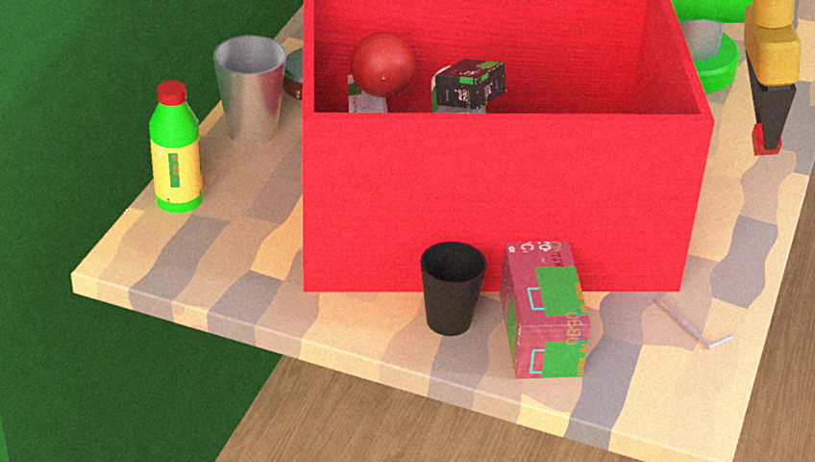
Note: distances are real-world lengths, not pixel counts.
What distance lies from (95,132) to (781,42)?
32.16 inches

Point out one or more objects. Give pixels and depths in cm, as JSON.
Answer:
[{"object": "cup", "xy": [250, 91], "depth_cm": 169.4}]

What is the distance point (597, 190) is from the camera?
148.7 cm

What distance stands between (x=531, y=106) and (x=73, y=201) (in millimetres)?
562

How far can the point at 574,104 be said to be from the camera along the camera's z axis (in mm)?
1771

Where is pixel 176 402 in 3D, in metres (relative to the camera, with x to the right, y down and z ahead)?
(-0.353, 0.262, 2.264)

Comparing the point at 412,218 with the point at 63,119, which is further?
the point at 63,119

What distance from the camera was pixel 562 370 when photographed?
4.801ft

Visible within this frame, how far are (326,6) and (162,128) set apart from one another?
239 millimetres

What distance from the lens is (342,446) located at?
8.322ft

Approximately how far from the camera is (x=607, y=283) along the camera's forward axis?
1.567 meters

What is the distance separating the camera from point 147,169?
1958mm

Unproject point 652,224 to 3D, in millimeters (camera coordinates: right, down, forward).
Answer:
(251, -6, 1519)

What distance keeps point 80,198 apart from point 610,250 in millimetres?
663

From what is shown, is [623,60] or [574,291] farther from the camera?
[623,60]

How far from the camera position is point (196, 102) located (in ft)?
6.735

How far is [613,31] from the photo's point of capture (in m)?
1.710

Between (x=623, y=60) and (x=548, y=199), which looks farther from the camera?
(x=623, y=60)
